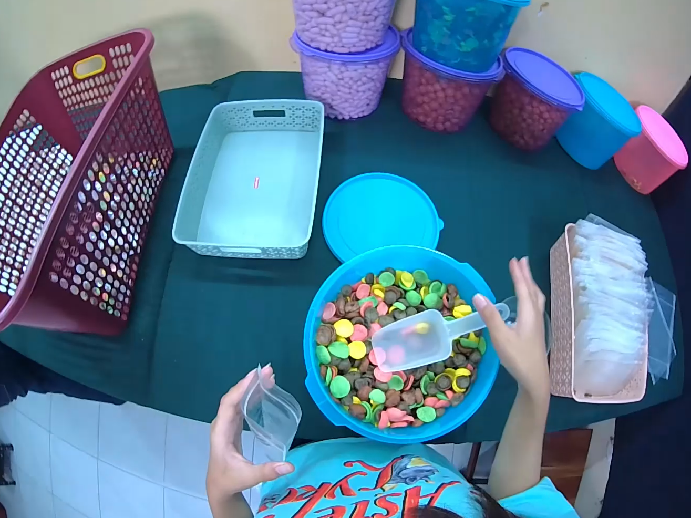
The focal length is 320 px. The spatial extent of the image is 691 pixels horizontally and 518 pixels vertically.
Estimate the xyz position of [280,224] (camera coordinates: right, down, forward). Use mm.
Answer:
(-113, -60, 548)

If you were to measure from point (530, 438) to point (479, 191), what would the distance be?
1.582 ft

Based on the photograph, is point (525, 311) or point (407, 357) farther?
point (407, 357)

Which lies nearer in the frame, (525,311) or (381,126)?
(525,311)

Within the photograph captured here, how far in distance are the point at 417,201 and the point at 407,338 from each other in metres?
0.296

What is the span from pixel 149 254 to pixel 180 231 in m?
0.125

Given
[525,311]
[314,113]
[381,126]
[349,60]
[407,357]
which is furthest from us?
[381,126]

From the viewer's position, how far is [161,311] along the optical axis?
0.489 m

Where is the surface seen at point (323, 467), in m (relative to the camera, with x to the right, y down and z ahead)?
(-0.023, 0.231, 0.304)

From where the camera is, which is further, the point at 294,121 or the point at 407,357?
the point at 294,121

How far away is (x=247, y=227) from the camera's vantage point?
21.47 inches

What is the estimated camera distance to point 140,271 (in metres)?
0.519

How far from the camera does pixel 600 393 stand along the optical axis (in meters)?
0.437

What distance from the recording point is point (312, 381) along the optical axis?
29.9cm

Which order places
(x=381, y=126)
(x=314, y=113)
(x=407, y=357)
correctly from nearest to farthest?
(x=407, y=357), (x=314, y=113), (x=381, y=126)

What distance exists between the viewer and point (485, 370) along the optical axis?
0.317m

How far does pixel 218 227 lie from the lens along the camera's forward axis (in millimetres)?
545

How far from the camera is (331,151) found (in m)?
0.637

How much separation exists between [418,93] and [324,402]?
1.913 ft

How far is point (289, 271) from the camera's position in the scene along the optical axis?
1.733 feet

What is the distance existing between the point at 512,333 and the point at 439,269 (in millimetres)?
124

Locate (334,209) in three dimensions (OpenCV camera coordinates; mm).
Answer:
(-19, -87, 561)

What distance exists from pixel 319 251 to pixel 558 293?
1.438ft
